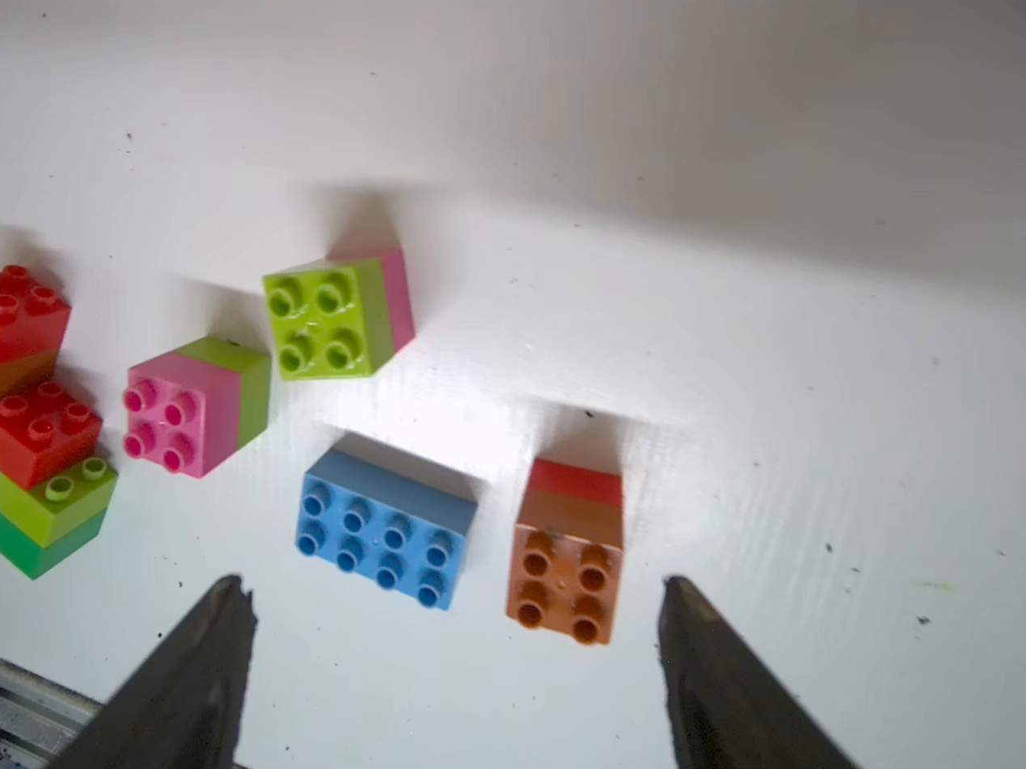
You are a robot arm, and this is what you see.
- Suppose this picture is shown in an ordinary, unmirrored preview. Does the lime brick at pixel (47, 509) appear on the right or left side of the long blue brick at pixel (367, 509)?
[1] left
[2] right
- [1] left
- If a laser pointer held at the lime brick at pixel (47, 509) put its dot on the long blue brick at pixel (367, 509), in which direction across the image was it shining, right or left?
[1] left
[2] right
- [2] right
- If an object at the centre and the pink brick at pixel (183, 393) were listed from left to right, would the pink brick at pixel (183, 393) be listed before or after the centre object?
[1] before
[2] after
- [1] before
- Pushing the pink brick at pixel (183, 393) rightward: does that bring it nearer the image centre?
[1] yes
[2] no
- [1] yes
